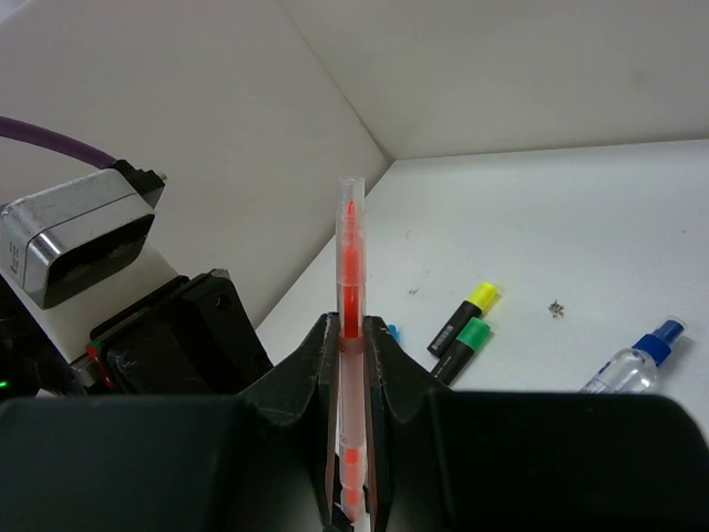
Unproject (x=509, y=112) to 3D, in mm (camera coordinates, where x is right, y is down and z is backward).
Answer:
(233, -223, -638)

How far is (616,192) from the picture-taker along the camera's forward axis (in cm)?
50.5

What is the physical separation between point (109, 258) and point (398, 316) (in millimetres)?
452

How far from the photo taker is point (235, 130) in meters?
0.738

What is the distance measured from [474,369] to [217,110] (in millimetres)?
567

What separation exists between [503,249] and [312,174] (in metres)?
0.420

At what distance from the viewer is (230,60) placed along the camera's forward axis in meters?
0.715

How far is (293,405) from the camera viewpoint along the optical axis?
0.075 m

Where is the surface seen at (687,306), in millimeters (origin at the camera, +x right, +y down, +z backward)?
(290, 36, -371)

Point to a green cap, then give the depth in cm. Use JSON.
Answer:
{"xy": [475, 331], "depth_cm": 47.0}

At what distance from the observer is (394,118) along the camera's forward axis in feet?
2.671

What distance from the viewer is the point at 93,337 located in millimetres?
174

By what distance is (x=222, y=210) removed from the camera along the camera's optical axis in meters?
0.747

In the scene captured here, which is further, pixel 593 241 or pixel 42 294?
pixel 593 241

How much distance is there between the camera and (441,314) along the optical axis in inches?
21.24

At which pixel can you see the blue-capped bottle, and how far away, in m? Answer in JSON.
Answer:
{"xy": [632, 366], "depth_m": 0.340}

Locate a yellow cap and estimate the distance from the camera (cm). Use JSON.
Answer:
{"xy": [484, 295], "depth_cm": 50.1}

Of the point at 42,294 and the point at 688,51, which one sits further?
the point at 688,51

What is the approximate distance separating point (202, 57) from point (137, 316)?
2.083 feet

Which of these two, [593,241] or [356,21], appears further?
[356,21]

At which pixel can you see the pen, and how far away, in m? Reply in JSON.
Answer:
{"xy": [349, 251], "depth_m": 0.134}
